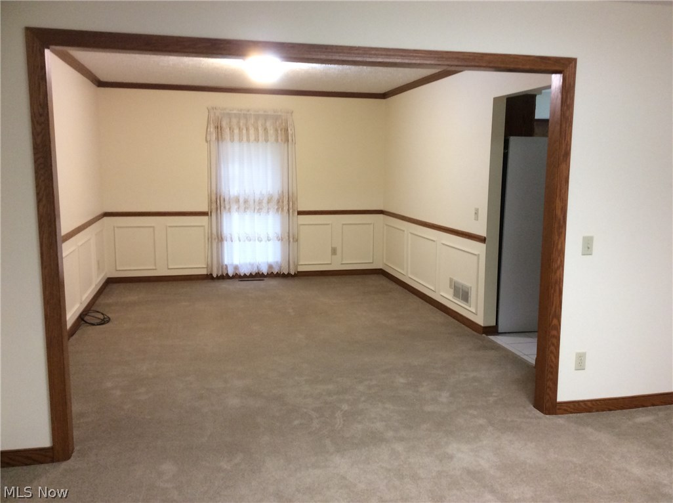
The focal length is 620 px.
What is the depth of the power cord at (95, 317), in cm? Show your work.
Endpoints: (79, 317), (110, 317)
True size ≈ 29.8 cm
Size in the image = 110 - 79 = 31 px
Depth = focal length × true size / size in the image = 620 × 29.8 / 31 = 596.0 cm
